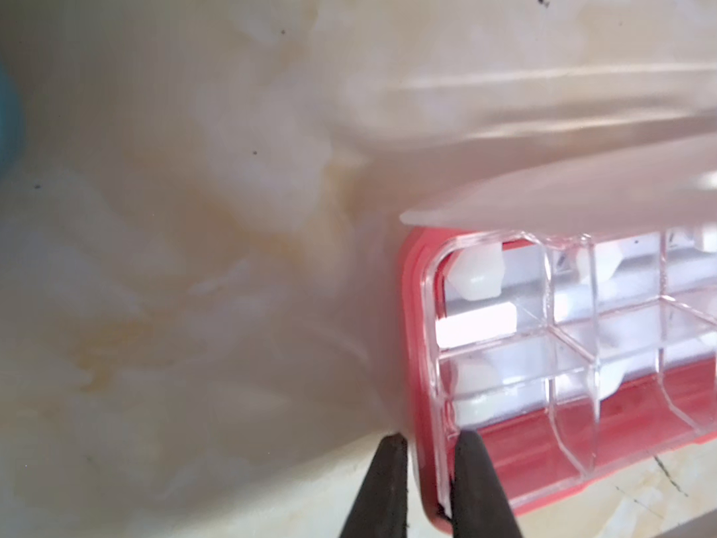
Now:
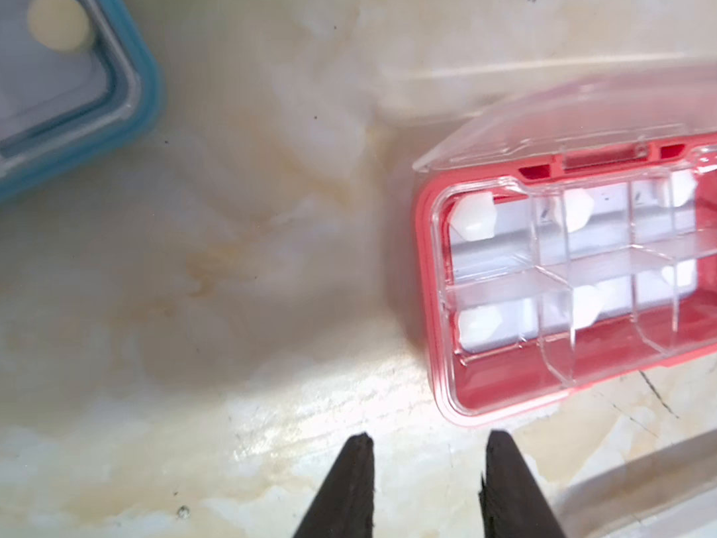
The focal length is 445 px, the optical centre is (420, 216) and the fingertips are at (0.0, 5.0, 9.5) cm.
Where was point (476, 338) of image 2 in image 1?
[472, 417]
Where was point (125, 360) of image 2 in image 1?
out of view
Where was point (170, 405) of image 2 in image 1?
[51, 533]
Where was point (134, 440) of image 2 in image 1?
out of view
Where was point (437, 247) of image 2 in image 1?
[430, 317]
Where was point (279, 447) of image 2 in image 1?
out of view
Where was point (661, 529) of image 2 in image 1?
out of view
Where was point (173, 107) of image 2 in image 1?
[41, 139]
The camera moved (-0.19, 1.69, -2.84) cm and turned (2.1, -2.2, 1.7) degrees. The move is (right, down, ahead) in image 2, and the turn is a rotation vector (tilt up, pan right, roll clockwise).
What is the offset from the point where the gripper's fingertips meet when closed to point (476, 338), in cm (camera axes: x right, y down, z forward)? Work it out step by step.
In image 1: (472, 417)
Lens distortion: small
Without the rotation = (472, 417) rotated by (-2.1, 2.2, -1.7) degrees = (497, 436)
Parallax in y = 436 - 338 = 98 px
Pixels from centre = 436 - 216 = 220 px
Depth = (focal length * move down - pixels from centre * move ahead) / parallax = (445 * 1.69 - 220 * (-2.84)) / 98 = (752.05 - (-624.8)) / 98 = 1376.85 / 98 = 14.0 cm
Right of the camera ~ 1.8 cm
Down from the camera ~ 3.6 cm
Offset = (right, down, depth) - fingertips = (1.8, 3.6, 14.0) - (0.0, 5.0, 9.5) = (1.8, -1.4, 4.5) cm
Between the fingers? no
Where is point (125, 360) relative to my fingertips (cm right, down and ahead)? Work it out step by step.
In image 1: out of view, so can't triangulate
Estimated depth ~ 11.1 cm
Right of the camera ~ -7.4 cm
Down from the camera ~ 3.4 cm
Offset = (right, down, depth) - fingertips = (-7.4, 3.4, 11.1) - (0.0, 5.0, 9.5) = (-7.4, -1.6, 1.6) cm
Between the fingers? no
